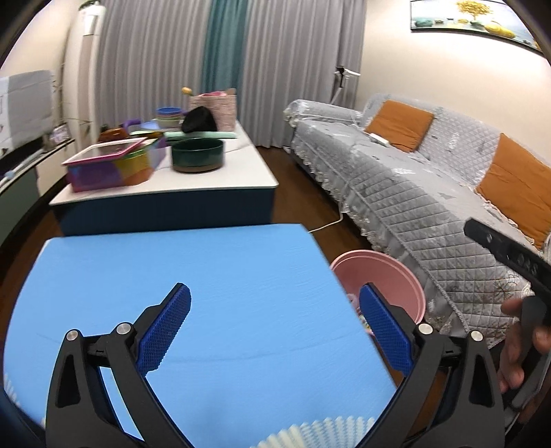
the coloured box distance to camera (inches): 13.3
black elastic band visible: false
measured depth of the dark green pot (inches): 17.3
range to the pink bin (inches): 19.5
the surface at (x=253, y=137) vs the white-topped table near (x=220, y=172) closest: white-topped table near (x=220, y=172)
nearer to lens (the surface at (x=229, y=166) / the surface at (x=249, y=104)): surface at (x=229, y=166)
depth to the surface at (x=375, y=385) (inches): 8.1
